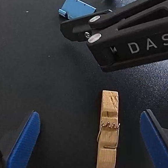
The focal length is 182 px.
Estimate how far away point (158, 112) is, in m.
0.137
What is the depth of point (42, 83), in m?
0.138
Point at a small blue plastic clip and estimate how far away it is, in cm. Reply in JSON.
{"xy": [75, 5], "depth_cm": 16.3}
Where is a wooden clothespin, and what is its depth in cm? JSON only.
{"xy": [108, 132], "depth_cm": 11.8}
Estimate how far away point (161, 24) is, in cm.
7.0
